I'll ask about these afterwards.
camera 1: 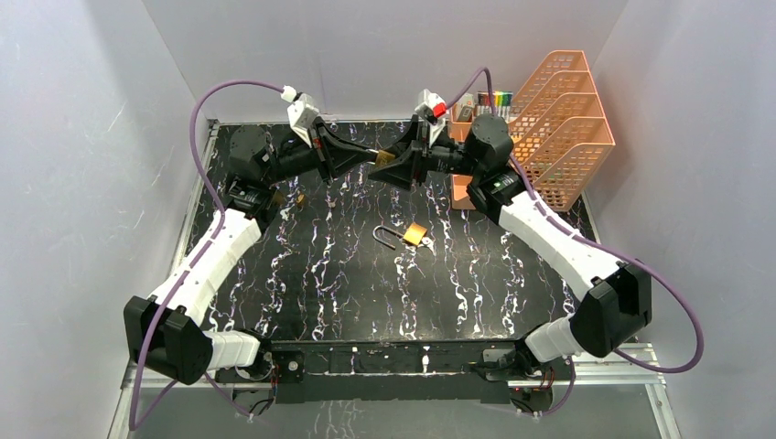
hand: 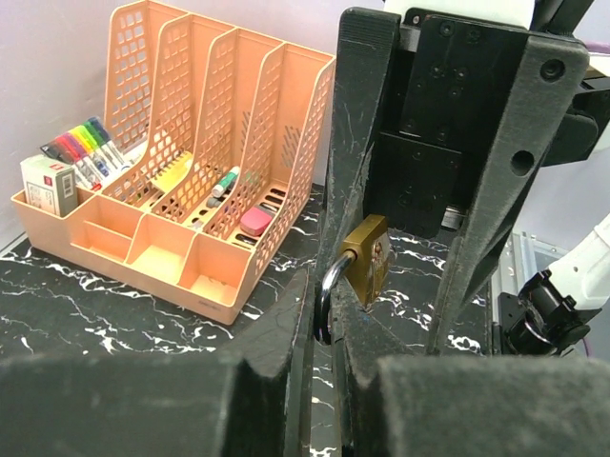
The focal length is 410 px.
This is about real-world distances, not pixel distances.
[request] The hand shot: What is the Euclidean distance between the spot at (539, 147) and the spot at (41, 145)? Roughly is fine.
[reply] 70 cm
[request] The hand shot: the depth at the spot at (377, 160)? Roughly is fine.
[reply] 19 cm
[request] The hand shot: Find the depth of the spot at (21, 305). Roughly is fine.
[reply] 55 cm
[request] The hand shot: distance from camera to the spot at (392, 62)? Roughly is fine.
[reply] 16 cm
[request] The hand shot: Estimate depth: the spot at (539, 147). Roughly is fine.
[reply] 14 cm
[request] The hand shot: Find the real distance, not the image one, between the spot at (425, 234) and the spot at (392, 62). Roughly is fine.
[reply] 8 cm
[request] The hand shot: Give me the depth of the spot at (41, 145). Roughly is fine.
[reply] 64 cm
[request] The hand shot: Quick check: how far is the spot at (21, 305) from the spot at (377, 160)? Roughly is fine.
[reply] 55 cm
